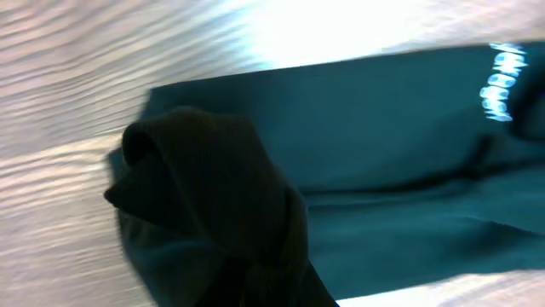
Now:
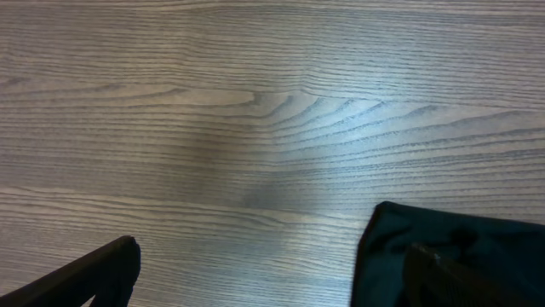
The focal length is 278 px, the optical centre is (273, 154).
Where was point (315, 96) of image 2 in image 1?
out of view
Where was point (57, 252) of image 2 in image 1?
out of view
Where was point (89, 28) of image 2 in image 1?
out of view
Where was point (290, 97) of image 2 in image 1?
out of view
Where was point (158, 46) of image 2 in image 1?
out of view
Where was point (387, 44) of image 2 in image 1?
out of view
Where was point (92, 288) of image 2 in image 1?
on the gripper
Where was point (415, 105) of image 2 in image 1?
out of view
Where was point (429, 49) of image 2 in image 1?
out of view
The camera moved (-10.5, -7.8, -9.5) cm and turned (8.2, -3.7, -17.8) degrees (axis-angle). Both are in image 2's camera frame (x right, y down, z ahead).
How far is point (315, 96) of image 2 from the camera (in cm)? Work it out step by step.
Same point in image 1: out of view, so can't triangulate
Depth by eye ≈ 28.4 cm
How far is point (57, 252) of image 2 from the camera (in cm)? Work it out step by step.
Same point in image 1: out of view, so can't triangulate
Depth by eye ≈ 31.2 cm
